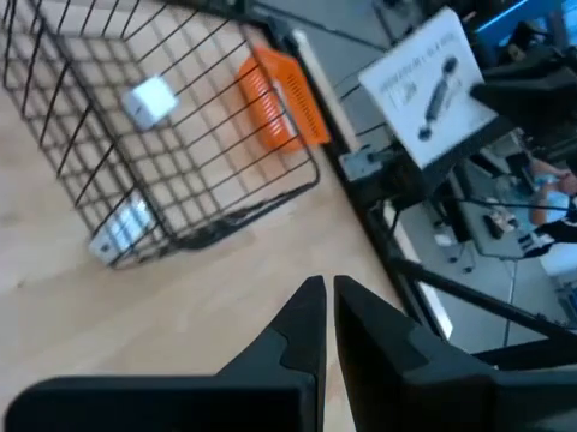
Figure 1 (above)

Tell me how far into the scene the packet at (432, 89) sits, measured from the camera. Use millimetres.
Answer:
321
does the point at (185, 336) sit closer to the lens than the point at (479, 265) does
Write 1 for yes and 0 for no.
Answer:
1
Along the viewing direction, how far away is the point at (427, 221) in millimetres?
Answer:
3567
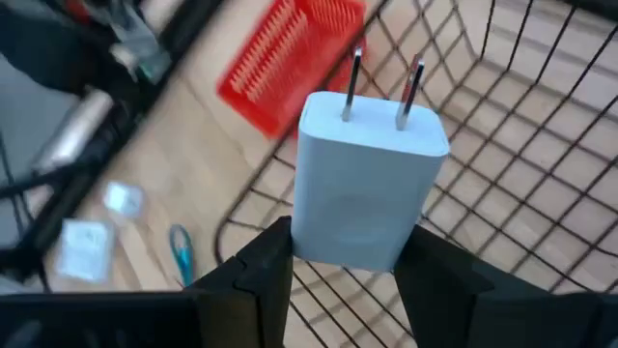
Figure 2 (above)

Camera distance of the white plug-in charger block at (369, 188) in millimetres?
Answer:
71
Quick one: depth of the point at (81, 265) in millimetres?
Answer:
472
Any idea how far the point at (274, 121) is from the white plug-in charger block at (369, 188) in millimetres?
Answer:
299
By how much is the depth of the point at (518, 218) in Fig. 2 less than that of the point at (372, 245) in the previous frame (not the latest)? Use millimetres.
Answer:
479
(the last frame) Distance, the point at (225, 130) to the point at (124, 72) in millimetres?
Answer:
190
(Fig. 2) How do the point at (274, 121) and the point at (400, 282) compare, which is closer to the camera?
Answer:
point at (400, 282)
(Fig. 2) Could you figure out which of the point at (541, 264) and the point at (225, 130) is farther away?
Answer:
point at (225, 130)
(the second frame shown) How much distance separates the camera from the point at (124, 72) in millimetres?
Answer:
451
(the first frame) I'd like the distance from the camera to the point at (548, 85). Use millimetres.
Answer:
325
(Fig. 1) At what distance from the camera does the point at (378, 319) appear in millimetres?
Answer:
76
